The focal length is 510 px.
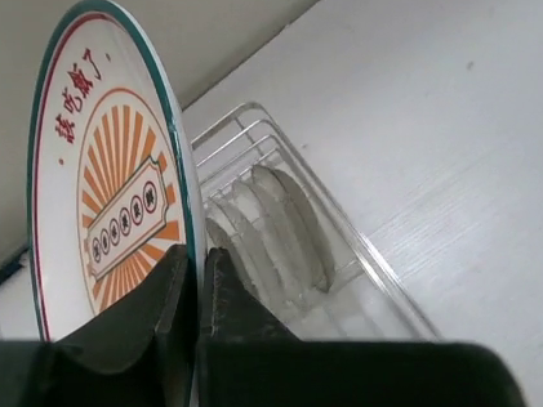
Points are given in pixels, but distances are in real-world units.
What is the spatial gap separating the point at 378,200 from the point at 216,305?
0.51 metres

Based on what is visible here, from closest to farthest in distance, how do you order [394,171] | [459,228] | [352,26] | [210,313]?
[210,313] < [459,228] < [394,171] < [352,26]

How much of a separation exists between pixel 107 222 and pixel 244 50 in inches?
20.72

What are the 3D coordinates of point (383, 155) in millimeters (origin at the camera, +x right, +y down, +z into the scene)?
(127, -56, 598)

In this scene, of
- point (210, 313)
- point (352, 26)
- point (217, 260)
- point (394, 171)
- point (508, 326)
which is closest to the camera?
point (210, 313)

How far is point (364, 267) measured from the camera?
0.56m

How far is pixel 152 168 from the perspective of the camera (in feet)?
0.61

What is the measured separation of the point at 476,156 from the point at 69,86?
457 millimetres

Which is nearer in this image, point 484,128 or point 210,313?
point 210,313

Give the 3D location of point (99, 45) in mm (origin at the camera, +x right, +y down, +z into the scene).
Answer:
(-69, -64, 198)

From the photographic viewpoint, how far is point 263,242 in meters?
0.47

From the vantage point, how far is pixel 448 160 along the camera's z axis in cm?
57.1

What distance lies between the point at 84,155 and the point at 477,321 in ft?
1.39

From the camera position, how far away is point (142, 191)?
0.19m

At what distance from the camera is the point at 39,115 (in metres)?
0.25

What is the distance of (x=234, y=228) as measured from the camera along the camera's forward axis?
0.47 metres

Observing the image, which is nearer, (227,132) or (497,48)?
(497,48)

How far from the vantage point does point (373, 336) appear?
1.761 feet

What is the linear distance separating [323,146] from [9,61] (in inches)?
14.57

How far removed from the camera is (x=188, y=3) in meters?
0.59

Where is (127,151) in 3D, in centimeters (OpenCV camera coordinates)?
(-5.9, -2.1, 20.1)

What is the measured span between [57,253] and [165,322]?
212mm

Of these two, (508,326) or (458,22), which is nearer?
(508,326)
